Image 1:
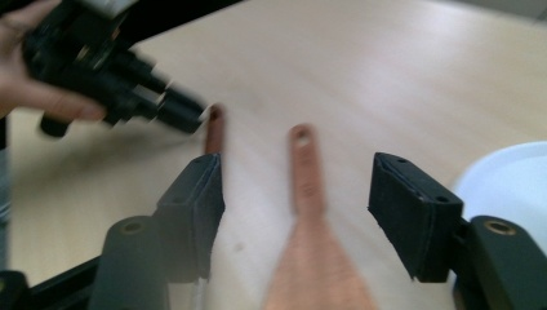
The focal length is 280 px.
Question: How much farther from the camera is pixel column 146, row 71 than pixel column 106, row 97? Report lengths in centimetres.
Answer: 5.3 cm

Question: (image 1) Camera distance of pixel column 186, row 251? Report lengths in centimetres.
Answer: 7.1 cm

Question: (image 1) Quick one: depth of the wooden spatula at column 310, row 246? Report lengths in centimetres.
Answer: 18.8 cm

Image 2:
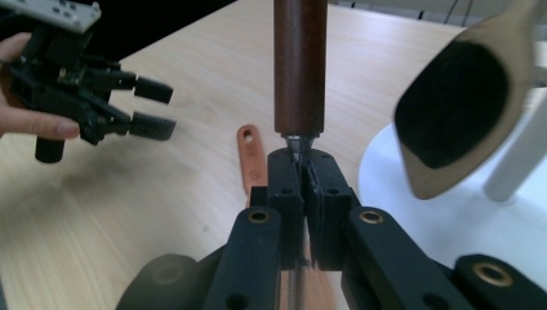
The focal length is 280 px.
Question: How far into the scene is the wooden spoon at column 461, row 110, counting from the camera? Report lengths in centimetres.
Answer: 14.9 cm

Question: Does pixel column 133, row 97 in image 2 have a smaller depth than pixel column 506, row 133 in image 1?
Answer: no

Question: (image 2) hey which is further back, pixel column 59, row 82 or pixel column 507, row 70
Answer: pixel column 59, row 82

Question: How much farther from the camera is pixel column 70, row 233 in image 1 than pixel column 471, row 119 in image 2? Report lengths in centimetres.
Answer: 7.7 cm

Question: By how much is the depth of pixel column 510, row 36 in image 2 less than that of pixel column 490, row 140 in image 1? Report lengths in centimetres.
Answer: 10.8 cm

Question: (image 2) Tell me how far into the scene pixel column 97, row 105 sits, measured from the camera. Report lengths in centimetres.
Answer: 24.5 cm

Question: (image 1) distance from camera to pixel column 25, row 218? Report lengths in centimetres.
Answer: 23.6 cm

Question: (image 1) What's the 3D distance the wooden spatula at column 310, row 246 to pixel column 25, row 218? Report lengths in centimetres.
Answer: 24.0 cm

